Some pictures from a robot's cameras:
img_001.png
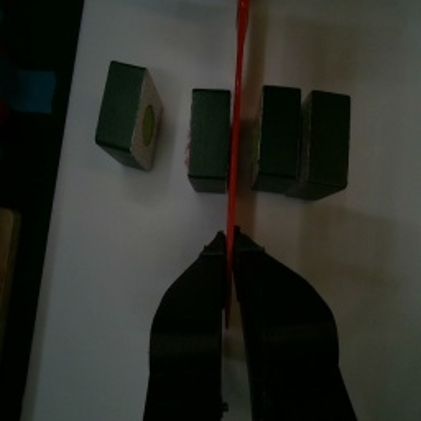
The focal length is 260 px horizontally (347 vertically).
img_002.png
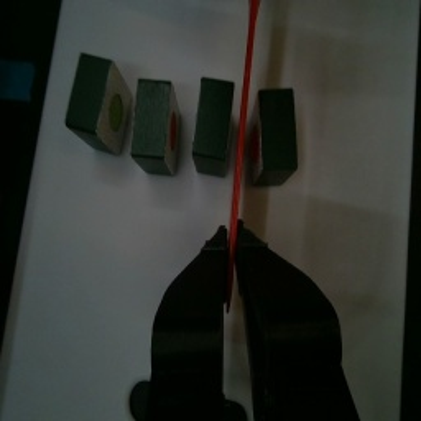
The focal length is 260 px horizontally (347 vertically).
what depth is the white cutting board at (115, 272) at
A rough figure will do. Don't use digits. eighteen centimetres
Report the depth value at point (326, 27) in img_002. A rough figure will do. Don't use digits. eighteen centimetres
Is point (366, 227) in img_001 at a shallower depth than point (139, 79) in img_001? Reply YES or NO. NO
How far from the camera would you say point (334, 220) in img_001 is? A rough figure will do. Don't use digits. fifteen centimetres
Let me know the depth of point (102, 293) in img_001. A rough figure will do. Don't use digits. sixteen centimetres
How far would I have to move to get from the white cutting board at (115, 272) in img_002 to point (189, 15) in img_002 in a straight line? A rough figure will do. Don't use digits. fifteen centimetres
